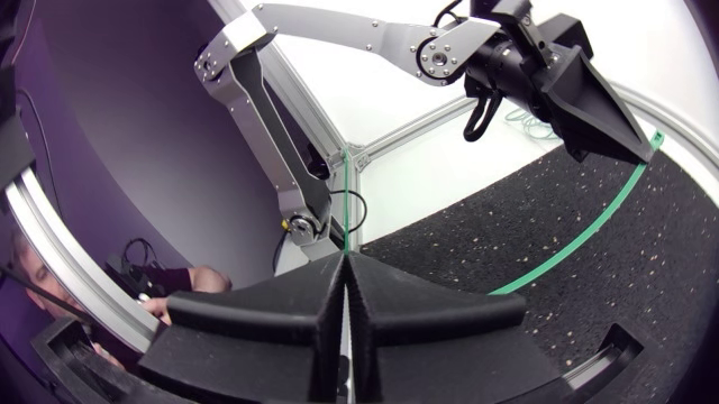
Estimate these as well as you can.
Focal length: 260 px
Tell me the distance from the camera to the spot at pixel (500, 255).
=> 0.288 m
quick check: the spot at pixel (264, 236) or the spot at pixel (475, 241) closer to cam?
=> The spot at pixel (475, 241)
How far does the camera sit from the spot at pixel (228, 19)?
=> 0.535 m
the depth at the spot at pixel (319, 129)?
=> 0.706 m
Where along the depth axis is the spot at pixel (289, 147), counting from the camera?
=> 0.344 m
camera to the spot at pixel (539, 104) distance pls
=> 0.128 m
If you measured straight from the spot at pixel (228, 19) to the spot at pixel (539, 104) with a ruler, what would you get?
=> 0.741 m
